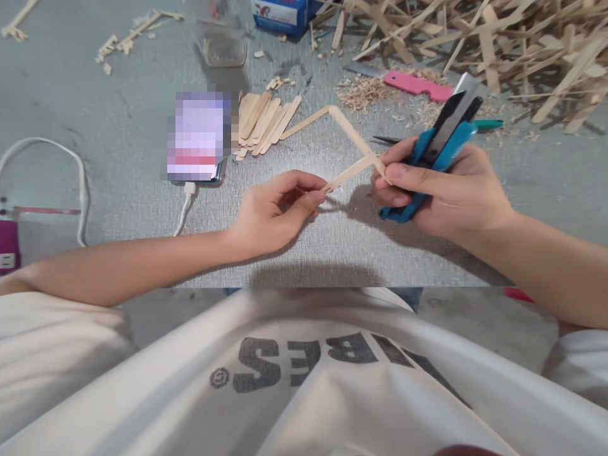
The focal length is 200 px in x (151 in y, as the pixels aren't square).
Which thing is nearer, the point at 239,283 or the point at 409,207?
the point at 409,207

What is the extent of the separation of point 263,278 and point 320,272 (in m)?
0.076

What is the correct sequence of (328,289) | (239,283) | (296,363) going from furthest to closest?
(328,289), (239,283), (296,363)

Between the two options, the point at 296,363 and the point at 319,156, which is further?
the point at 319,156

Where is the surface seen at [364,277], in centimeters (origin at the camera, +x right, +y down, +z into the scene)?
(7.6, 8.5, 27.6)

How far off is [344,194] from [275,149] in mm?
123

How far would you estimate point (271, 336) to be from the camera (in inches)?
8.72

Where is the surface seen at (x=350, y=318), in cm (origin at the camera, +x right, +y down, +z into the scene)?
(5.5, 15.0, 26.3)

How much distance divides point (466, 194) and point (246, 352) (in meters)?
0.260

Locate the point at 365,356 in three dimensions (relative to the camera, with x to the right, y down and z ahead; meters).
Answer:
(0.052, 0.149, 0.187)

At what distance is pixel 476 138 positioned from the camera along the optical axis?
0.293 m

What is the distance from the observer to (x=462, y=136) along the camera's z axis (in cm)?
15.1

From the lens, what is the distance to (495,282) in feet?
0.944

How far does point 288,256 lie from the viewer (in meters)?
0.270

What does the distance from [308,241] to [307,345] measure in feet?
0.499

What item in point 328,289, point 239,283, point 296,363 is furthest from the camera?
point 328,289

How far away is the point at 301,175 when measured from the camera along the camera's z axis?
0.187 metres

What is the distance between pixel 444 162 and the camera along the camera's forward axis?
0.547 feet

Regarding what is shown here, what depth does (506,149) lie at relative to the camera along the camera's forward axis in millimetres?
295

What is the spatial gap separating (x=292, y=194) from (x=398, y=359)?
0.742ft

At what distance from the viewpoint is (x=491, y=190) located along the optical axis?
0.161m

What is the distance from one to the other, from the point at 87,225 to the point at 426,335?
0.465m
